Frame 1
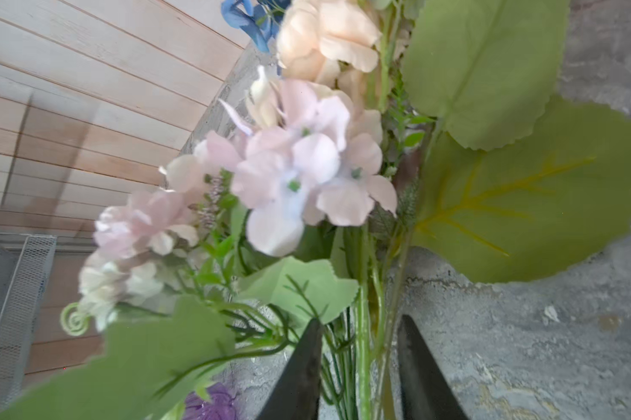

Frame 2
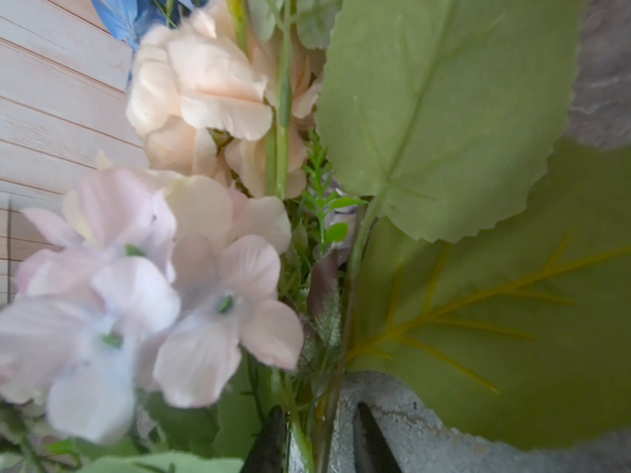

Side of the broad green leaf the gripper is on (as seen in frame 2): left
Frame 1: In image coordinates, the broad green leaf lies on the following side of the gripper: right.
